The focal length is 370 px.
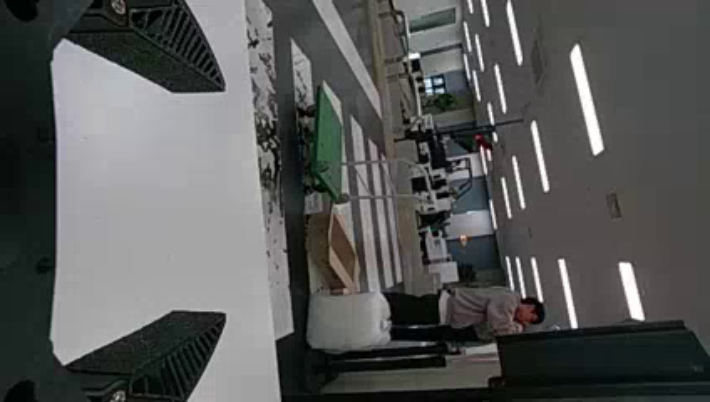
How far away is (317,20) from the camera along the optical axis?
3783 mm

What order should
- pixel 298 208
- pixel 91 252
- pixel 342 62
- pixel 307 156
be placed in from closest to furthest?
pixel 91 252
pixel 298 208
pixel 307 156
pixel 342 62

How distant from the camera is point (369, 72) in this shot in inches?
253.85

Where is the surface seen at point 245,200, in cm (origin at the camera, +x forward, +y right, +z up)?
(59.1, -18.7, -0.1)

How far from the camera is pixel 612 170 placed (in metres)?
3.736

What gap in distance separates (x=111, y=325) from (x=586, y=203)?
5236 millimetres

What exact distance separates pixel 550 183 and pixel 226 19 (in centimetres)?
645.0

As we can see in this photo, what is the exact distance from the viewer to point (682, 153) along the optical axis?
8.500 feet

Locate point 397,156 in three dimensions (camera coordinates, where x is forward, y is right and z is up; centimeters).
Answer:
(698.2, 71.0, 82.0)

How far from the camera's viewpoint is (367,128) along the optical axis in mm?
5539

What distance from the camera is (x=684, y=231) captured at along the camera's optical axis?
2.699 metres

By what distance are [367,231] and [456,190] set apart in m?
6.572

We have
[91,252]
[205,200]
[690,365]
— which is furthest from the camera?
[690,365]

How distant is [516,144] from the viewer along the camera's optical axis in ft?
26.282

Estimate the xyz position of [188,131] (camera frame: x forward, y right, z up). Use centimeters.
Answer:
(48.6, -23.1, 9.1)

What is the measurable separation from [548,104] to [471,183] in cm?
505.6

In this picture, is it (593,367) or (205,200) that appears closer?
(205,200)

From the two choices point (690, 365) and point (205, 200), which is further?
point (690, 365)

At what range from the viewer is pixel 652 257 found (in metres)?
3.192

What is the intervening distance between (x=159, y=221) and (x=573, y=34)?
199.99 inches

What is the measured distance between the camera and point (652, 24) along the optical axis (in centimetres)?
275.1

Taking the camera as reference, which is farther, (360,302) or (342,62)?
(342,62)

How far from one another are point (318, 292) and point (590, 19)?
388.0cm
